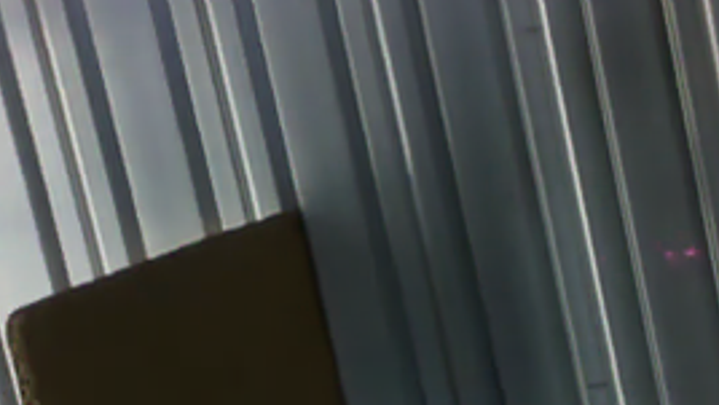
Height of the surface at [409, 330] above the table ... 0 centimeters
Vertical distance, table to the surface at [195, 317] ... 14 centimeters
